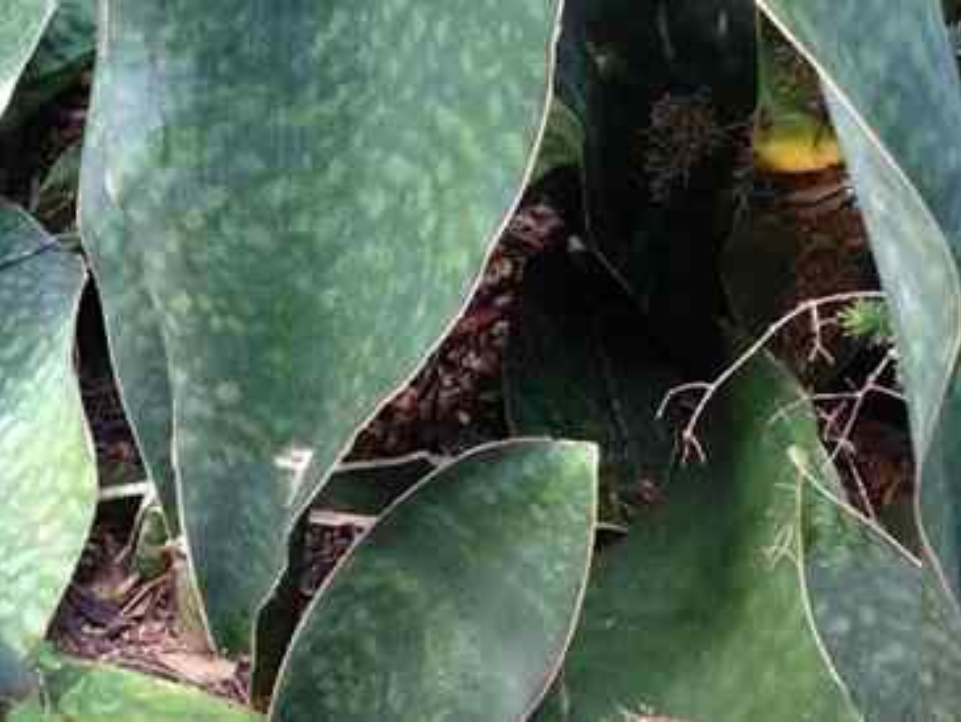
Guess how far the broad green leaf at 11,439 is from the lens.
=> 143 centimeters
